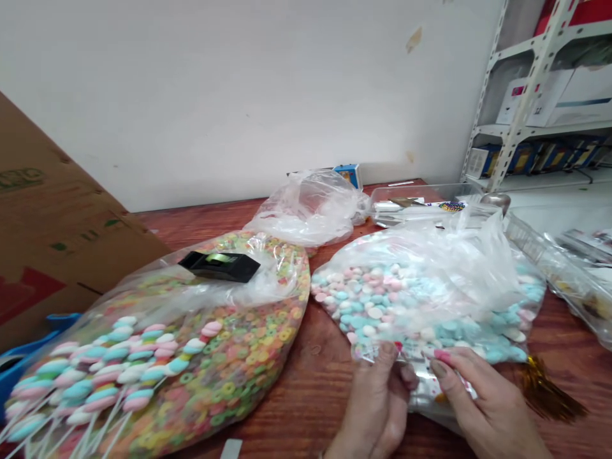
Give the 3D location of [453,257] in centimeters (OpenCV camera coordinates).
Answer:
(28.6, 7.3, 33.8)

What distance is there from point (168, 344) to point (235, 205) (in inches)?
35.97

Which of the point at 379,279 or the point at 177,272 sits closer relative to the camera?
the point at 379,279

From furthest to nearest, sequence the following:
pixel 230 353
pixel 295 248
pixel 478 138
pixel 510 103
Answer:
pixel 478 138 > pixel 510 103 > pixel 295 248 > pixel 230 353

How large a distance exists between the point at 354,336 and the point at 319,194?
1.792 feet

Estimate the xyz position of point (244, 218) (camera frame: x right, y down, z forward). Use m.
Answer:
(-0.277, -0.068, 1.047)

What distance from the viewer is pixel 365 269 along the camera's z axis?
1.555ft

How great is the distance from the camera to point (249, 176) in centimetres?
120.7

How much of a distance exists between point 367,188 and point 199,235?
0.861 metres

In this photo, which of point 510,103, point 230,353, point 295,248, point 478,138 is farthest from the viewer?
point 478,138

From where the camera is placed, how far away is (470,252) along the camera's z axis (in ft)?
1.056

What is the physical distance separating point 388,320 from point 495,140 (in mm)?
1176

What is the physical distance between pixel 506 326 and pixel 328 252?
48.9cm

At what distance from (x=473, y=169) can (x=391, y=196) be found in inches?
20.63

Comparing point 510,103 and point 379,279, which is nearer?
point 379,279

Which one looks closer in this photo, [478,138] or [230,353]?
[230,353]

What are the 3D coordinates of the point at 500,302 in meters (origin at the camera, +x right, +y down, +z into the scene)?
(0.286, 0.146, 0.239)

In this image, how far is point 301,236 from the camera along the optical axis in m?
0.504

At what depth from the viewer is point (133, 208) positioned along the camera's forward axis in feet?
4.549

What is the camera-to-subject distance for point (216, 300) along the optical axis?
44.6 centimetres

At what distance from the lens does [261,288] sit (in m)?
0.422

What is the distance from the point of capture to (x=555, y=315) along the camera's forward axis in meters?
0.286

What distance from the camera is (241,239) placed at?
633 millimetres
